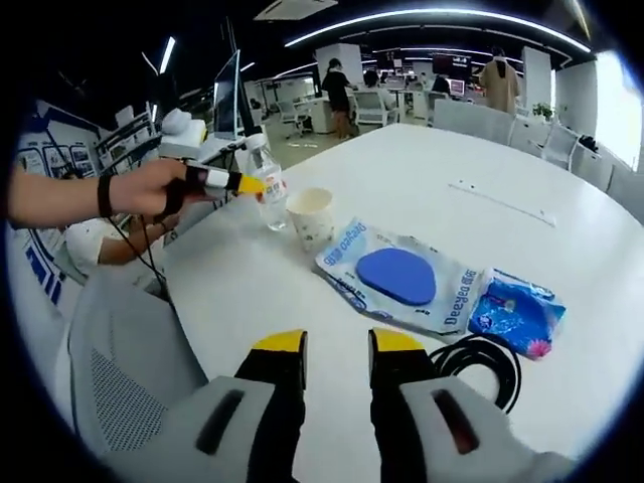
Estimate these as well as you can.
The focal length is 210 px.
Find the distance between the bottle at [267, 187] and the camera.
0.323 metres, roughly.
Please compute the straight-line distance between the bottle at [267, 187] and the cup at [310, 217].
About 0.104 metres.
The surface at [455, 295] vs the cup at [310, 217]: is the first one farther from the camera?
no
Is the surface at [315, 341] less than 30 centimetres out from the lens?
yes
